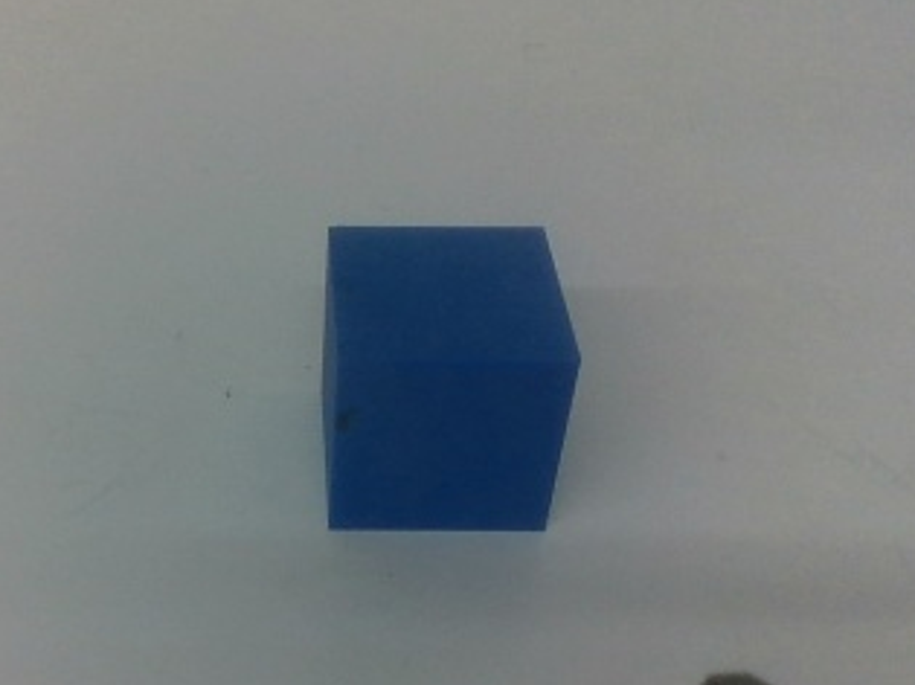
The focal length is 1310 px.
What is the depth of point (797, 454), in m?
0.305
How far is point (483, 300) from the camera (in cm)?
26.8
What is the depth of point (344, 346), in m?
0.259
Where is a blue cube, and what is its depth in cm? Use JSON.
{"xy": [448, 375], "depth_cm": 25.7}
